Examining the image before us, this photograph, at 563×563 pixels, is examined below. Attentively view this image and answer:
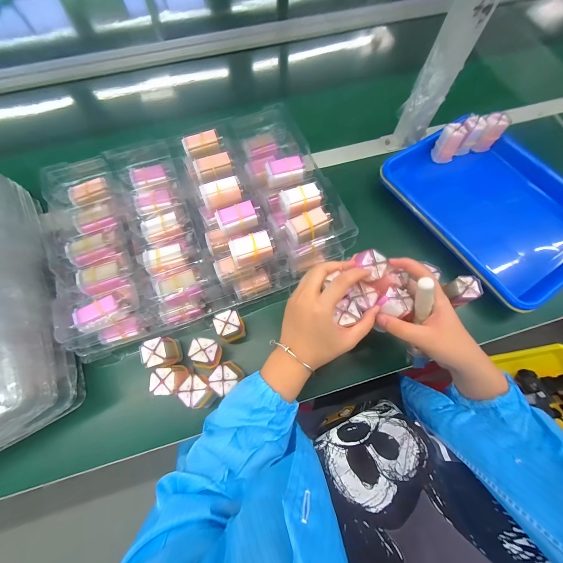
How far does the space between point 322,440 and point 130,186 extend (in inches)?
18.44

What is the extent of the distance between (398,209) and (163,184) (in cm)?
43.1

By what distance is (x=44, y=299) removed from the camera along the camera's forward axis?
0.373m

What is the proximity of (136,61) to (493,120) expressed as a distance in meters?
2.389

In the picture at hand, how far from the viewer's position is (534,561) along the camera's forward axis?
154mm

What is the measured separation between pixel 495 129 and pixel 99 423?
0.885m

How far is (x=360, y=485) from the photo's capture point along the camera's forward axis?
0.218 metres

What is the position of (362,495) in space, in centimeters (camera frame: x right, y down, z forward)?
(6.4, 17.0, 20.9)

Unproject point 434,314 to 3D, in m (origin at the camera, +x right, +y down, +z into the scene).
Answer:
(0.174, 0.037, 0.298)

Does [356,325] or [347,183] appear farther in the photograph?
[347,183]

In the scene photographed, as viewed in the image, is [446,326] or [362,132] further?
[362,132]

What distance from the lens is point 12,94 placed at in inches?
66.58

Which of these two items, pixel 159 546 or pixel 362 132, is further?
pixel 362 132

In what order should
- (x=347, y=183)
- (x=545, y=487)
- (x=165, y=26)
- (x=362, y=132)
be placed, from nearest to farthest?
(x=545, y=487), (x=347, y=183), (x=362, y=132), (x=165, y=26)

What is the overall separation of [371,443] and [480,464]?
0.287 feet

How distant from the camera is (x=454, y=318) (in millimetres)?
300

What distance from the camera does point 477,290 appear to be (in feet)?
1.226

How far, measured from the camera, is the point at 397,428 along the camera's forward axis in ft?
0.832

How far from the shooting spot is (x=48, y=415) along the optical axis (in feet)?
1.104

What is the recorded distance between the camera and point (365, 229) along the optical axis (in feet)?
1.820

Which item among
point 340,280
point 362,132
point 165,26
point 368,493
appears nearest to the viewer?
point 368,493

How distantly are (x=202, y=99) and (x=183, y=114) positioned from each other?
0.211 m

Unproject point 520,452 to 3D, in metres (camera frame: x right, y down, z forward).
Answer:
(0.177, 0.126, 0.194)
